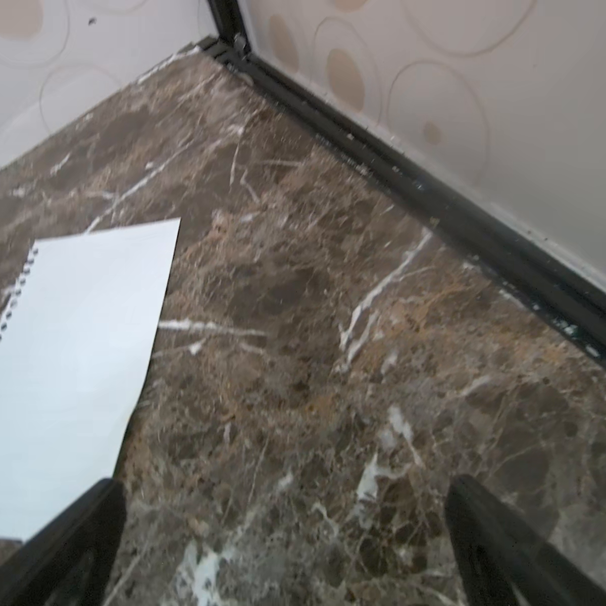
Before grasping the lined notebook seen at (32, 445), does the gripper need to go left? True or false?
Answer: True.
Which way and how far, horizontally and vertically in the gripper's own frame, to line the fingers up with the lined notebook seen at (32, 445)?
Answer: Left: 16.1 centimetres; down: 8.3 centimetres.
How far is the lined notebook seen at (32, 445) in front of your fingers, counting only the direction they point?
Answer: 9.0 centimetres.
